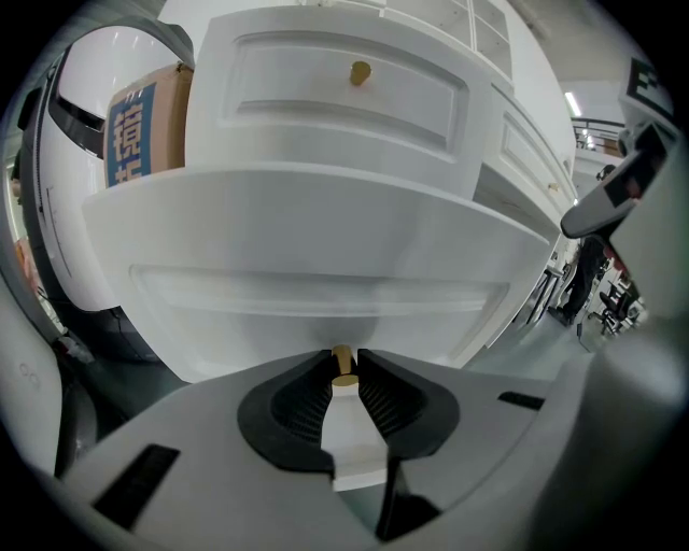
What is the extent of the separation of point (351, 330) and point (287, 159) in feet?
0.57

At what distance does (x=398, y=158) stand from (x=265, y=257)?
0.17 metres

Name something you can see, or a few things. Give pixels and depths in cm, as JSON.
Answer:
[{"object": "brass knob", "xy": [342, 364], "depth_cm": 10.1}]

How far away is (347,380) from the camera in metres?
0.10

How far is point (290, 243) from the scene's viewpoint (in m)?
0.08

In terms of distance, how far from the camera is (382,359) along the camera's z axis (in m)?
0.09

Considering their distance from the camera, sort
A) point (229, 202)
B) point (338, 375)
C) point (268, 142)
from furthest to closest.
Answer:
1. point (268, 142)
2. point (338, 375)
3. point (229, 202)

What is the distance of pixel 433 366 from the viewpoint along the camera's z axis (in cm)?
6.8

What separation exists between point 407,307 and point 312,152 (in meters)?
0.17

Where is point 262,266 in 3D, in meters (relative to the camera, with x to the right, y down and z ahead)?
(-0.045, -0.004, 0.081)

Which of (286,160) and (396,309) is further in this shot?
(286,160)

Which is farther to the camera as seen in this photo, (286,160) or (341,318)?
(286,160)

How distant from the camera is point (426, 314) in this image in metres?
0.11

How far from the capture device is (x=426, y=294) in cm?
10.5

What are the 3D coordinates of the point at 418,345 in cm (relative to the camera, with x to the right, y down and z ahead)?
(6.1, 6.0, 12.2)

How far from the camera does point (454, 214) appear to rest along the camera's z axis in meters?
0.08

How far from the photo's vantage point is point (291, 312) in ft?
0.32

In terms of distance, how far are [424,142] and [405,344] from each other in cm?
21.9
